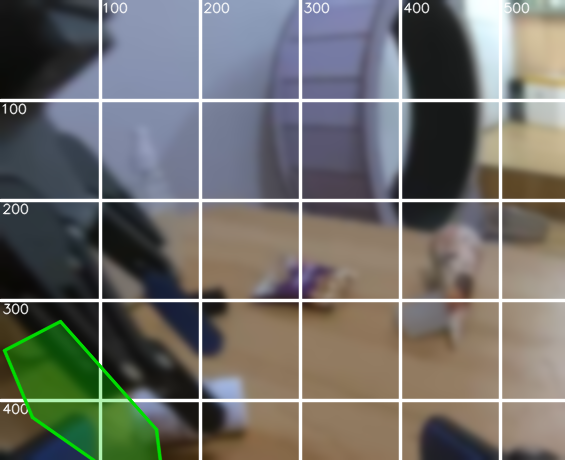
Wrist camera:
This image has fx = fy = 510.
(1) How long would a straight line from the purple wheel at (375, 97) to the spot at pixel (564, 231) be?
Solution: Roughly 1.1 metres.
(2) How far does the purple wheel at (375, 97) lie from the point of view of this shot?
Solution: Roughly 1.1 metres.
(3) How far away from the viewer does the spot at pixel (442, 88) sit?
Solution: Roughly 1.7 metres.
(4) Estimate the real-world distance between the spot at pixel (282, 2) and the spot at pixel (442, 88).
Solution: Roughly 0.7 metres.
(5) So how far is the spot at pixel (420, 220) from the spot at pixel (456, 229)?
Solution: Roughly 1.2 metres.
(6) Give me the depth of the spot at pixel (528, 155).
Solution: Roughly 2.2 metres.
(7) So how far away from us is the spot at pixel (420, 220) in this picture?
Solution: Roughly 1.6 metres.
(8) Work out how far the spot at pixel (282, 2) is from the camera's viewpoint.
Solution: Roughly 1.4 metres.
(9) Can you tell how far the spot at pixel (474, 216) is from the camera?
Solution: Roughly 1.8 metres.
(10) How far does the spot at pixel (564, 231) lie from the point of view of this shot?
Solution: Roughly 1.8 metres.
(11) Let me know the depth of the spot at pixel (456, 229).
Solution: Roughly 0.4 metres.
